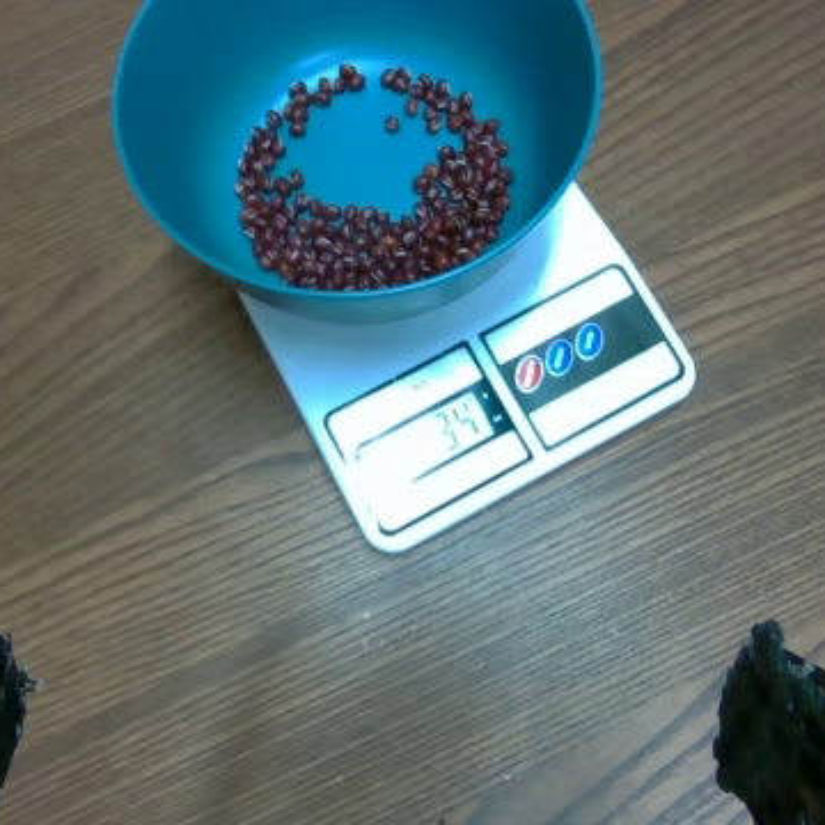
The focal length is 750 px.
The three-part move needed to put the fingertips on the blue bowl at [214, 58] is 2.7 in left, 2.7 in up and 10.2 in forward.
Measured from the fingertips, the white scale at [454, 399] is 8.4 in away.
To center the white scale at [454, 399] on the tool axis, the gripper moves 1.2 in right and 2.2 in down.
